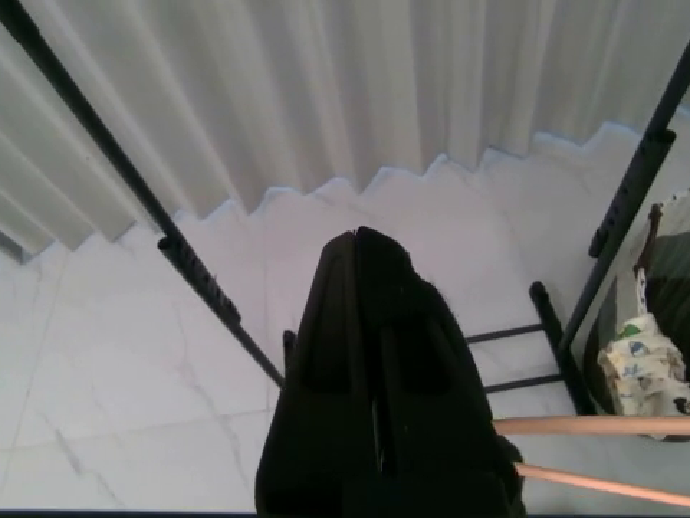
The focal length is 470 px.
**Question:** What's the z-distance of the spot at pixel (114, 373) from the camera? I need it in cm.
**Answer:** 141.0 cm.

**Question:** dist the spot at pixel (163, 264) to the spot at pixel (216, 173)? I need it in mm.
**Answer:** 373 mm.

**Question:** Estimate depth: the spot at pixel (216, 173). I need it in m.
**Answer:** 1.590 m.

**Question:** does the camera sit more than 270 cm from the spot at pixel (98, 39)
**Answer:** No.

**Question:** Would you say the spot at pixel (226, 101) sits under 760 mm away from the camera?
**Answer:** No.

